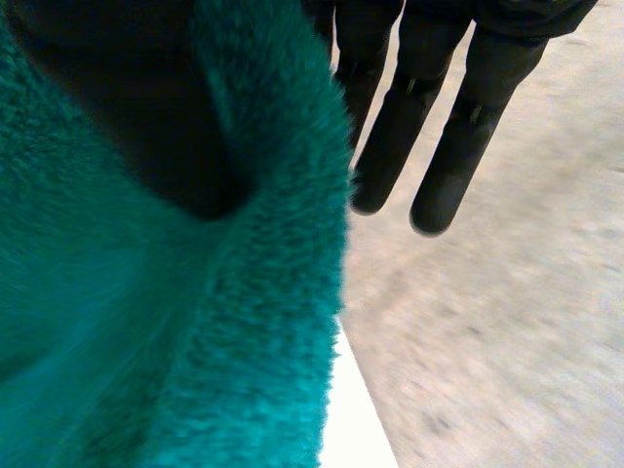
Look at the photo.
Given 90 cm, is point [537, 391] nearer the camera than that? True or false? True
What distance is point [528, 290] from the camera at in cm? Number only. 45.8
What is the depth value of point [384, 371] in cm? Number only. 52.7
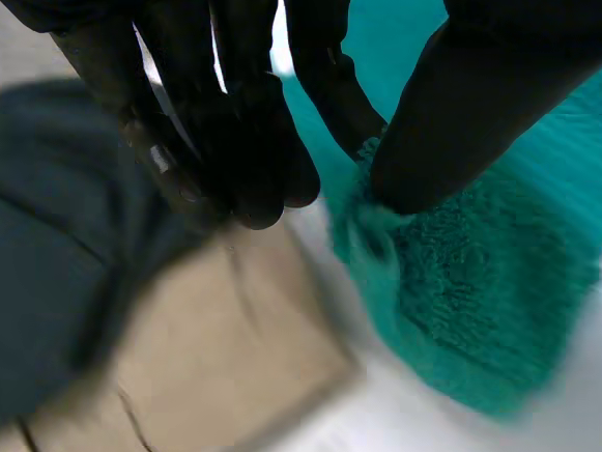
Given 10 cm, is point [90, 431] nearer the camera than that? True or false? False
What distance is point [17, 122] from the camera at in cm? Number only. 24.9
What is the depth value of the tan cloth at [229, 356] in cm? Number only. 19.6
